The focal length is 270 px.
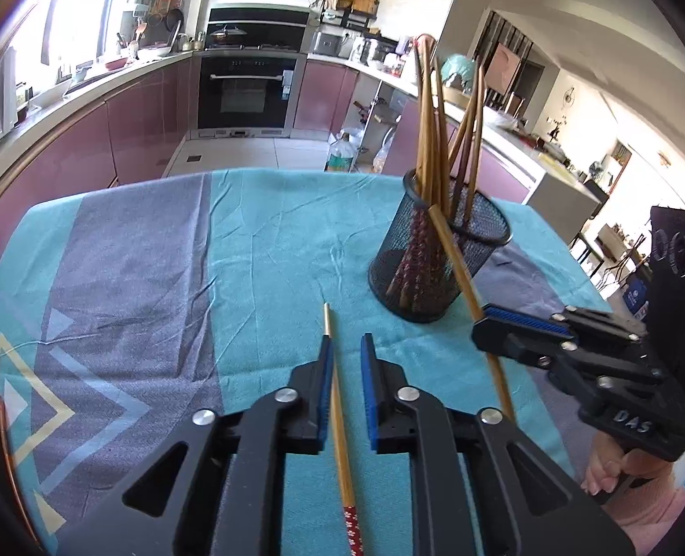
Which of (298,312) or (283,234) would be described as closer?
(298,312)

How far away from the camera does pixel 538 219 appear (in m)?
0.47

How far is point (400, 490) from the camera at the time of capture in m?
0.12

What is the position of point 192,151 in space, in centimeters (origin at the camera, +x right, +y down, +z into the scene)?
(-115.2, -96.0, 167.2)

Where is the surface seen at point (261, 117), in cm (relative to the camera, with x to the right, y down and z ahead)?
(-67.2, -132.2, 187.9)

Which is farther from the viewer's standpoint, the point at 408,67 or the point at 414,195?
the point at 408,67

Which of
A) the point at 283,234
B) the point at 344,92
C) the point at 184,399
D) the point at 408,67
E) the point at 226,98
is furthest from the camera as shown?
the point at 344,92

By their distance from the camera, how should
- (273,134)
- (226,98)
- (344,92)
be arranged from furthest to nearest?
(273,134), (344,92), (226,98)

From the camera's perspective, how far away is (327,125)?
2.11 metres

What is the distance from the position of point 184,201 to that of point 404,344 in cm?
24.8

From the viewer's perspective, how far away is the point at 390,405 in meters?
0.08

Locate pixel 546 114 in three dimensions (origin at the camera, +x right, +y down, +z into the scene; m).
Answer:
(3.341, -2.681, 2.855)

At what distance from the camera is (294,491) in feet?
0.38

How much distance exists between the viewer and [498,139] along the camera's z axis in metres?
0.66

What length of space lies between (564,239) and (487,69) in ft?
9.68

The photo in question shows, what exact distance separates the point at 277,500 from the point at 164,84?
1.79 metres

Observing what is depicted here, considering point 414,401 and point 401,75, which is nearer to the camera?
point 414,401

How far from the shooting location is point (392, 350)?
0.19 meters

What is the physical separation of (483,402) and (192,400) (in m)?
0.21

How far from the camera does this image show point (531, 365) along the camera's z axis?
9.6 centimetres

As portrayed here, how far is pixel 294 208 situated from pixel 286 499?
0.26 m

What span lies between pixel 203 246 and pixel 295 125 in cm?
223.5

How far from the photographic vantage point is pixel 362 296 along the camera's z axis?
22.2 centimetres
